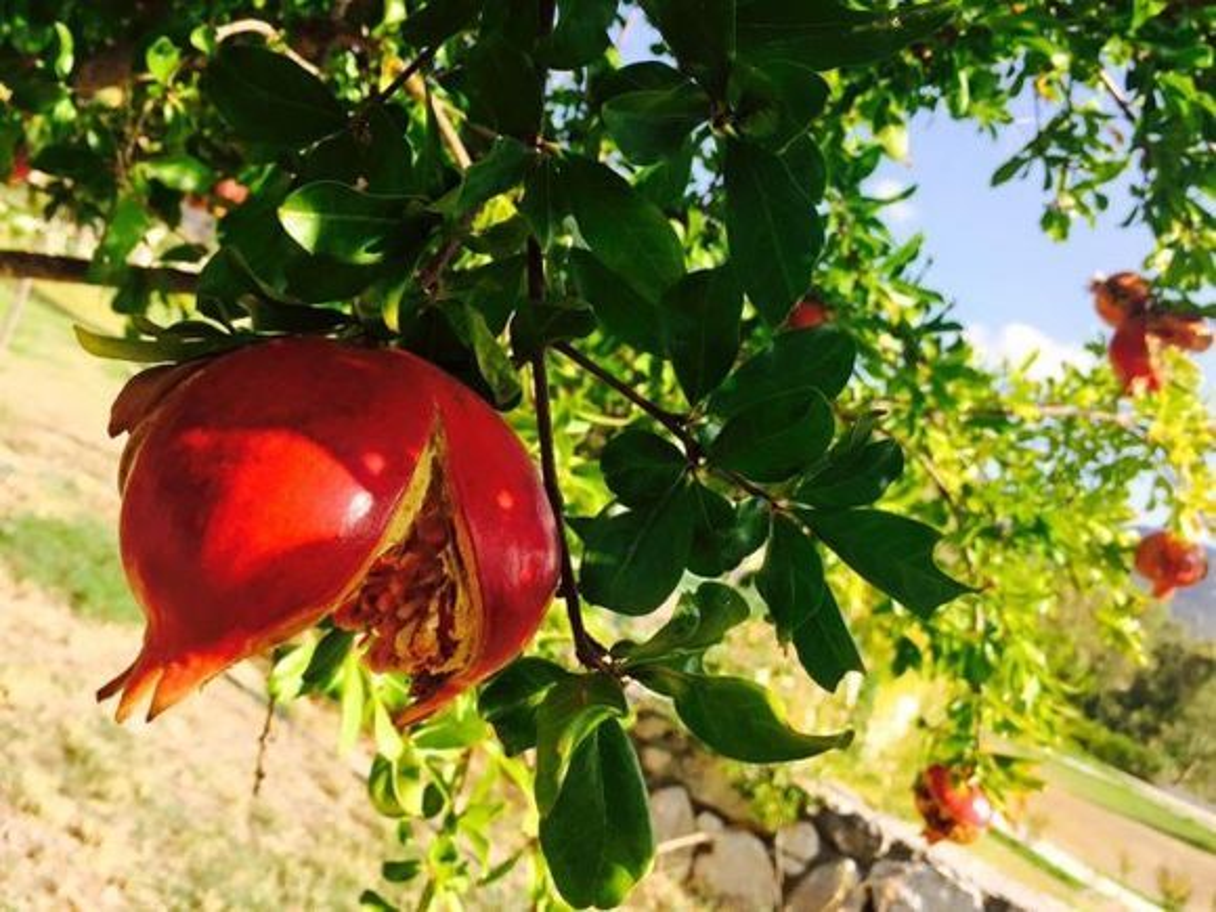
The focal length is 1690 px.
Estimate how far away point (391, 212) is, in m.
0.347
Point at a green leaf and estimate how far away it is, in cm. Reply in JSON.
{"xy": [736, 718], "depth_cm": 34.7}
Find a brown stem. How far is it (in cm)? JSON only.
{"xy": [554, 485], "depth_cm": 36.6}
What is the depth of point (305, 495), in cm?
32.0
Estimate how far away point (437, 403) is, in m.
0.338
